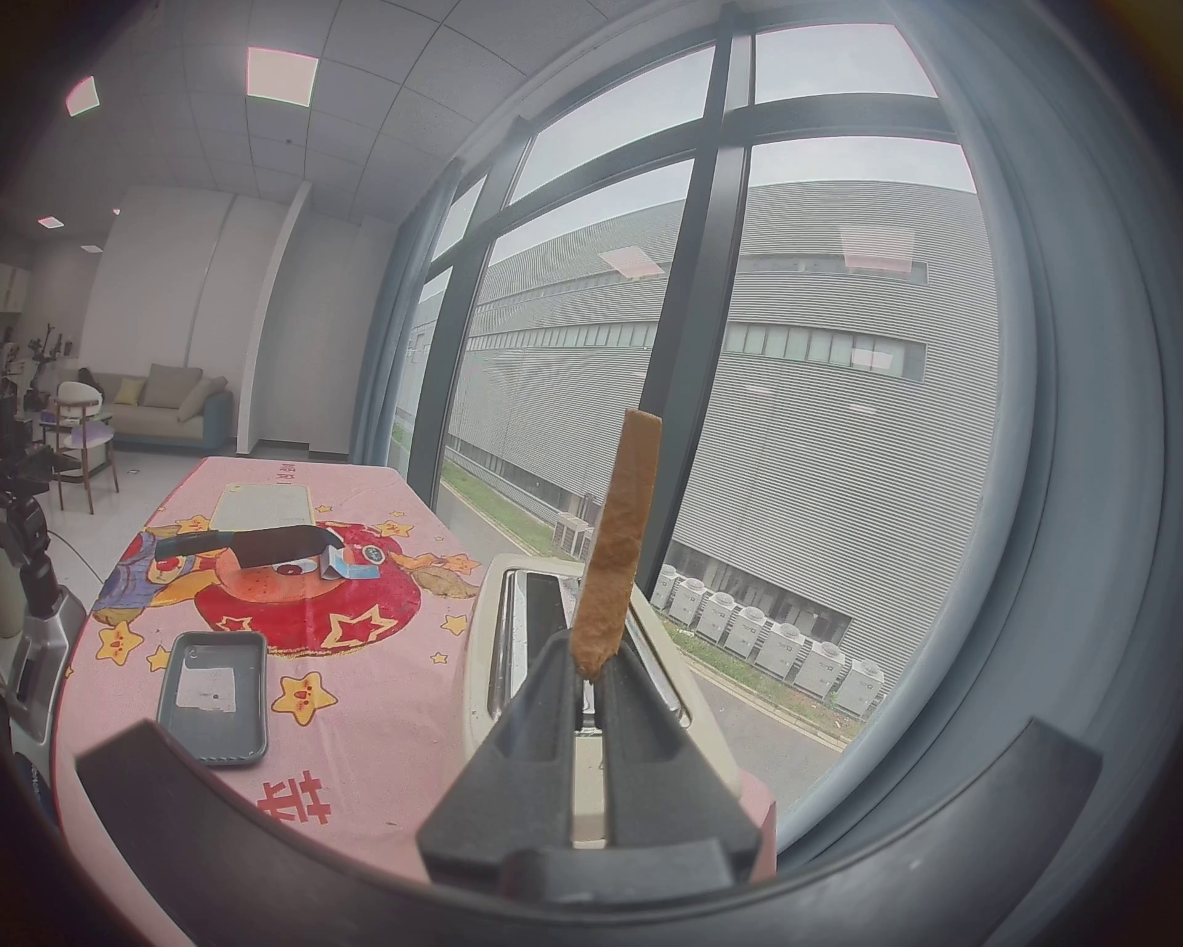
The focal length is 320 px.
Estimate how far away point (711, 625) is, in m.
0.623
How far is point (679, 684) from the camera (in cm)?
15.7
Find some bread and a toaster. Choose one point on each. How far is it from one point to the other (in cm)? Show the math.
Bread: at (617, 543), depth ≈ 8.7 cm
Toaster: at (531, 640), depth ≈ 17.2 cm
Difference in the image plane ≈ 8.9 cm
Depth difference = 17.2 - 8.7 = 8.5 cm
Total distance = sqrt(difference in the image plane^2 + depth difference^2) = sqrt(8.9^2 + 8.5^2) = 12.3 cm
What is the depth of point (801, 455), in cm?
53.0
